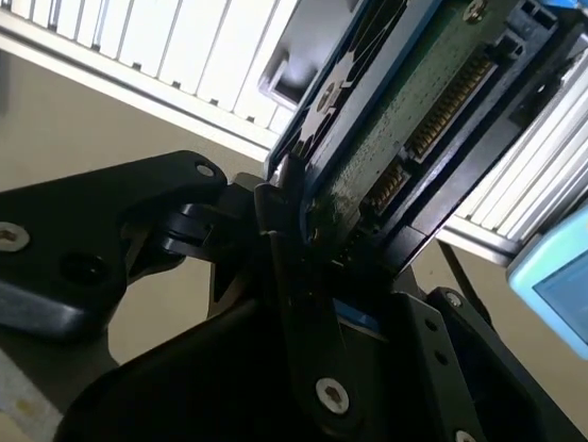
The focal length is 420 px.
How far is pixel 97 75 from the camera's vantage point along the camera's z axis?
41.6cm

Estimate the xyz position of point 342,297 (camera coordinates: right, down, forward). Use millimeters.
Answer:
(13, 20, 109)

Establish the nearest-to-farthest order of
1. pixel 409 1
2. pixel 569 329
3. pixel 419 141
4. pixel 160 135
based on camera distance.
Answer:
1. pixel 419 141
2. pixel 409 1
3. pixel 569 329
4. pixel 160 135

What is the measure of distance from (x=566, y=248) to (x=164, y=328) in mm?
1525

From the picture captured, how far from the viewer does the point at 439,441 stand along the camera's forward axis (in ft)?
0.225

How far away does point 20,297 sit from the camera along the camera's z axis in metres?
0.062

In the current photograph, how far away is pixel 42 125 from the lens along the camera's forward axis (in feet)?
4.281

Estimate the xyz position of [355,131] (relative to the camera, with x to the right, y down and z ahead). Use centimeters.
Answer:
(1.8, -2.6, 12.1)

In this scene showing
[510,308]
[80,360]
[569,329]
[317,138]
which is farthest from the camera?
[510,308]

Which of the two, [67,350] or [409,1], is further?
[409,1]

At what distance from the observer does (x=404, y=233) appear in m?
0.105

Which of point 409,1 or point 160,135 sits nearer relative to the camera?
point 409,1

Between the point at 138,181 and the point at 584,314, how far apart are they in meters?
0.597

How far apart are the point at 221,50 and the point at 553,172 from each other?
38.0 centimetres

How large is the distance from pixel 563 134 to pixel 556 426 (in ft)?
1.447

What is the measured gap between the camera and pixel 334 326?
0.082m

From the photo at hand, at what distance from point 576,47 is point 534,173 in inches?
17.18

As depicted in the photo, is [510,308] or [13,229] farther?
[510,308]

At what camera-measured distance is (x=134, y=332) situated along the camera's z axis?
170.9 cm

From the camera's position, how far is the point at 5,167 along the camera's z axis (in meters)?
1.383

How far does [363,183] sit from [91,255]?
66 millimetres

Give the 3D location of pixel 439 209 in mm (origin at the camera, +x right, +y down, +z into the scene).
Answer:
(35, -3, 101)

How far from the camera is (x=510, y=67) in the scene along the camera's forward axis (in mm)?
85
